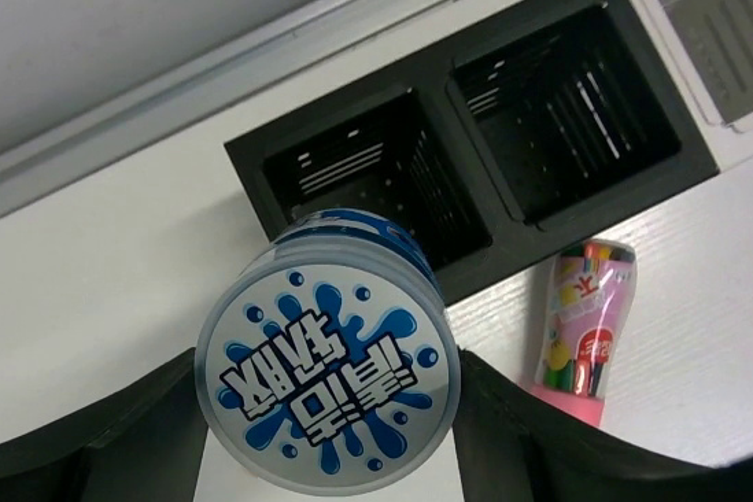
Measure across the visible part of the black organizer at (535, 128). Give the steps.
Actual size ≈ 10.4 cm
Edge pixels: (419, 51), (524, 267)
Size in pixels = sqrt((524 - 419)^2 + (267 - 51)^2) = 240 px
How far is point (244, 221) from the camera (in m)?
0.362
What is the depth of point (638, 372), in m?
0.353
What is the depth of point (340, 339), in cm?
12.4
